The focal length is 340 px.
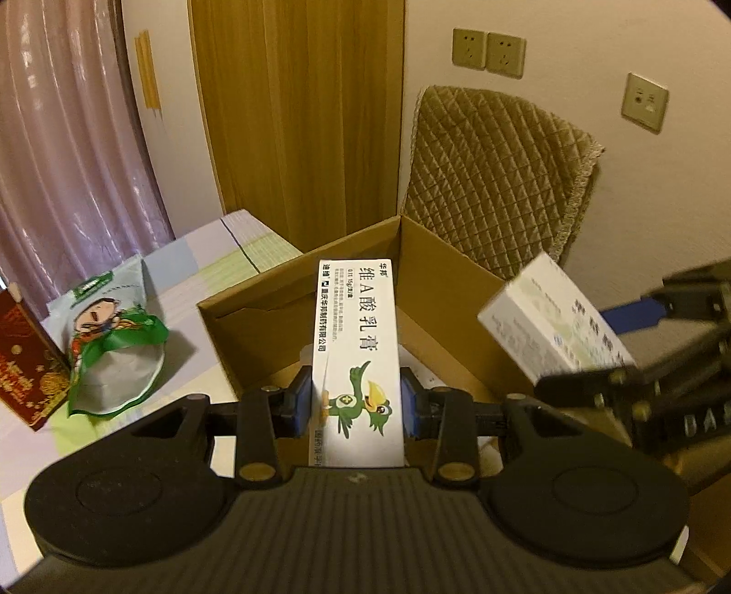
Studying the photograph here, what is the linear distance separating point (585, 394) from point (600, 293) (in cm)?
64.6

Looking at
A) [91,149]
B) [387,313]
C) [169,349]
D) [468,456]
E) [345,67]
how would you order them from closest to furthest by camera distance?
[468,456], [387,313], [169,349], [345,67], [91,149]

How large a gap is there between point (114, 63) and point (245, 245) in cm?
96.8

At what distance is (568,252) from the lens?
2.021 feet

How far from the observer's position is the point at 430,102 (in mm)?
623

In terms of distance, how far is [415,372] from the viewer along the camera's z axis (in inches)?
11.99

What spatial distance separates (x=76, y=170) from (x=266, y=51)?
0.93 meters

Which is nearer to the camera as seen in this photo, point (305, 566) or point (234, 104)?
point (305, 566)

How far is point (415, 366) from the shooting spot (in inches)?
12.23

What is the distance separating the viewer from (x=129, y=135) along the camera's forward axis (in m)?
0.91

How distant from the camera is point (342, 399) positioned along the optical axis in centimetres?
12.9

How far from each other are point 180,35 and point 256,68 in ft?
0.51

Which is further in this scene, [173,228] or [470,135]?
[173,228]

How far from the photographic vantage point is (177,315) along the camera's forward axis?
39.3 cm

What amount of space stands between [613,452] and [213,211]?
709 millimetres

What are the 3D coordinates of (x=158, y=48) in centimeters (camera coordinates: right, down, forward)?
(-41.8, -51.0, 48.4)

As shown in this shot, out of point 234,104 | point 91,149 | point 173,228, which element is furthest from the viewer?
point 173,228

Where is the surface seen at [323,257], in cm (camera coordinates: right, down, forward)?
(-2.9, -2.8, 28.1)

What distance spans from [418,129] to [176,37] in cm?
52.7

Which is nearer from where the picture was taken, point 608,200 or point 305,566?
point 305,566

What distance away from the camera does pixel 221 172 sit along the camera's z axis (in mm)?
531

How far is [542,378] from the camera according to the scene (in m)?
0.14

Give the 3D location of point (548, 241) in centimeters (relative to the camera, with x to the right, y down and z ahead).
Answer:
(35.3, -9.2, 55.4)
